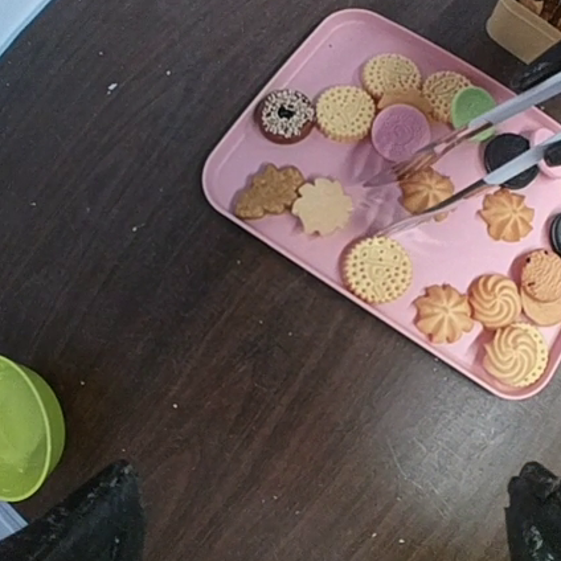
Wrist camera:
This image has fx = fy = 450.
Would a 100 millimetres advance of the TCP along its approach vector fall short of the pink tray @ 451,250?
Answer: Yes
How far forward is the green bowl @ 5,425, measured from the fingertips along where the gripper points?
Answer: 14.4 centimetres
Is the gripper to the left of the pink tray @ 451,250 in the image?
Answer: Yes
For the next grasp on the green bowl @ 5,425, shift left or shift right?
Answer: Left
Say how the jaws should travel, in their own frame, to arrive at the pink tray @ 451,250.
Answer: Right: 9.4 centimetres, down: 3.7 centimetres, forward: 23.6 centimetres
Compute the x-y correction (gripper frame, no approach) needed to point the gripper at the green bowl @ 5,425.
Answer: Left: 26.5 centimetres, down: 15.6 centimetres
